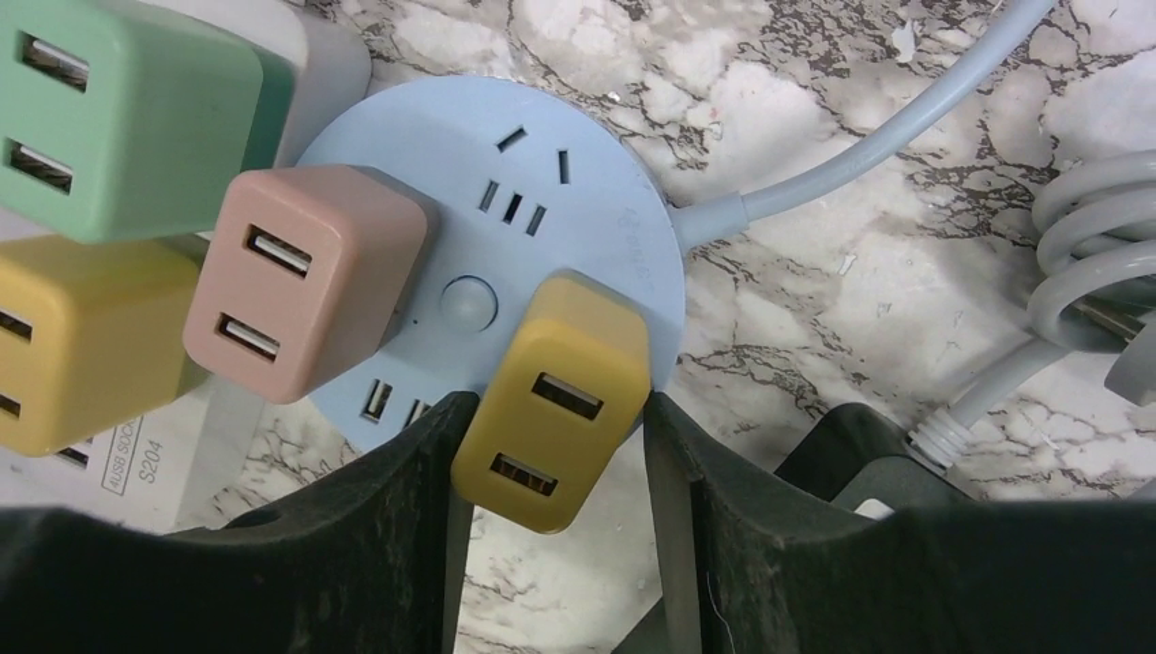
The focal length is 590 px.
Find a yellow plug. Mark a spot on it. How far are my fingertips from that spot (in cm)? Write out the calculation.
Where the fingertips would meet: pixel (560, 405), depth ≈ 14.9 cm
Yellow plug: pixel (567, 391), depth ≈ 10.9 cm
Ahead = object depth - fingertip depth = 10.9 - 14.9 = -4.0 cm
Right of the fingertips ≈ 0.3 cm
Down from the fingertips ≈ -0.8 cm
Total distance = √(ahead² + right² + down²) = √((-4.0)² + 0.3² + (-0.8)²) = 4.1 cm
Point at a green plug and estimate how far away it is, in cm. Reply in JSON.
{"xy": [146, 98], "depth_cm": 9.7}
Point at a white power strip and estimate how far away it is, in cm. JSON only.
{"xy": [150, 469], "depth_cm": 17.2}
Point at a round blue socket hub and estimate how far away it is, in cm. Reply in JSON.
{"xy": [547, 196], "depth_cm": 13.8}
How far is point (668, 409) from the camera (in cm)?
12.5
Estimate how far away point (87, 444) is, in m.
0.171
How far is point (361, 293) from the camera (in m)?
0.112
